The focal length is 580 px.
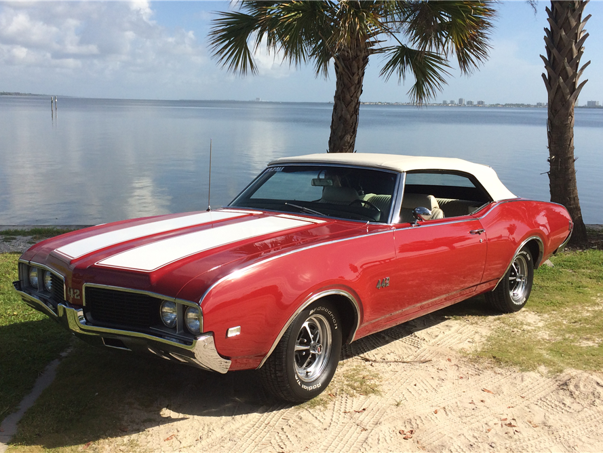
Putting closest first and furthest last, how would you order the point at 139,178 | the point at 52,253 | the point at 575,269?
the point at 52,253, the point at 575,269, the point at 139,178

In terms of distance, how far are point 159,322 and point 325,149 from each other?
22.1 meters

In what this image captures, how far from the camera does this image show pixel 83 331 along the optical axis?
3.53 metres

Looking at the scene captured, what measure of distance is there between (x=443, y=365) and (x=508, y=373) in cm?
49

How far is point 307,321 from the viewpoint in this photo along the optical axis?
12.7 feet

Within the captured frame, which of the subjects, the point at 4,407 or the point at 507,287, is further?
the point at 507,287

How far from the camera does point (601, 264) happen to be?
8.14 metres

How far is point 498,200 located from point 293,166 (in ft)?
6.86

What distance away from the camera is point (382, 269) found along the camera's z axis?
4.17 m

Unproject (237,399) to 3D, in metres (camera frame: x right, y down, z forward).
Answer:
(-0.44, 1.18, 3.98)

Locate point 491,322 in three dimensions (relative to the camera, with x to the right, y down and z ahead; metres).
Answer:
(1.85, 0.94, 5.71)

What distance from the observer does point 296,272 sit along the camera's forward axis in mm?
3576

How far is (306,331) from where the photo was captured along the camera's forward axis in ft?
12.7

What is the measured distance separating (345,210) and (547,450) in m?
2.21

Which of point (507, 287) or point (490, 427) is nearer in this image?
point (490, 427)

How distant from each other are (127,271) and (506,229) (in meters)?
3.62

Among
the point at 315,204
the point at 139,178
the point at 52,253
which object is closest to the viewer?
the point at 52,253

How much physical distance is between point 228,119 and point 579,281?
56.9 meters

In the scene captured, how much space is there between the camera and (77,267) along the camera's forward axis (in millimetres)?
3606

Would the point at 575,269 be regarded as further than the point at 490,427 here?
Yes

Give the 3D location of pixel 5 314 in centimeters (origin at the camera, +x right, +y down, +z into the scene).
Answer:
(-275, 81, 539)

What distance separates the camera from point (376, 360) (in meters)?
4.68

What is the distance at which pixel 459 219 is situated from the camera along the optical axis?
16.6 ft
